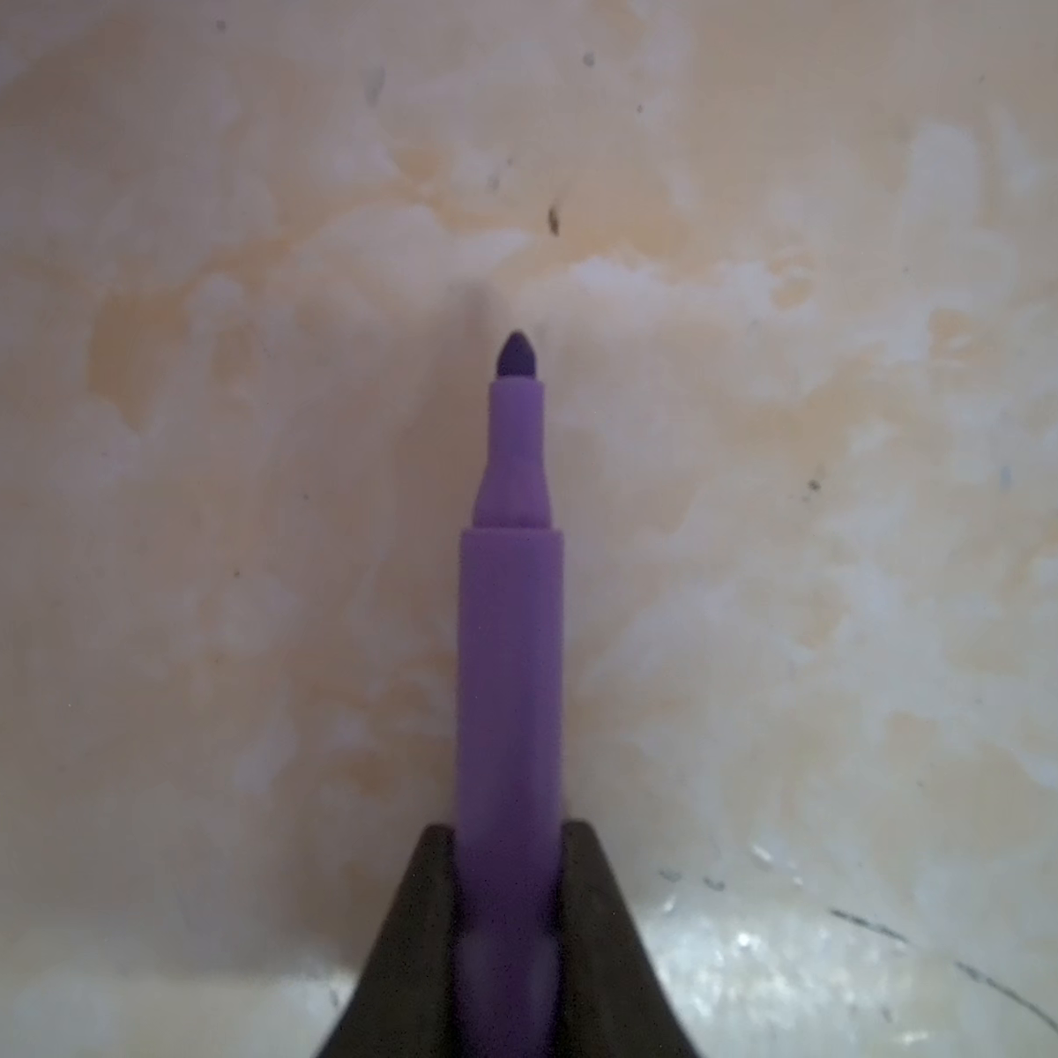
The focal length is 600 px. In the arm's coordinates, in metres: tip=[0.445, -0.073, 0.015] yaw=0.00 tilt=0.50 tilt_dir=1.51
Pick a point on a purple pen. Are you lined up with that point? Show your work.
Purple pen: pixel (513, 545)
Spot straight below the gripper: (502, 859)
Error right in the picture ≈ 0.001 m
Error up in the picture ≈ 0.047 m
Picture right, in the arm's axes = (cos(yaw), sin(yaw)) = (cos(0.00), sin(0.00)) = (1.000, 0.000)
Picture up, in the arm's axes = (-sin(yaw), cos(yaw)) = (0.000, 1.000)
Move = error right × picture right + error up × picture up = 0.001 × (1.000, 0.000) + 0.047 × (0.000, 1.000) = (0.001, 0.047) m
New position = tip + move = (0.445, -0.073) + (0.001, 0.047) = (0.446, -0.026) m
Distance to move = √(0.001² + 0.047²) = 0.047 m
Lined up (within 0.02 m)? 0.047 ≥ 0.02, so no
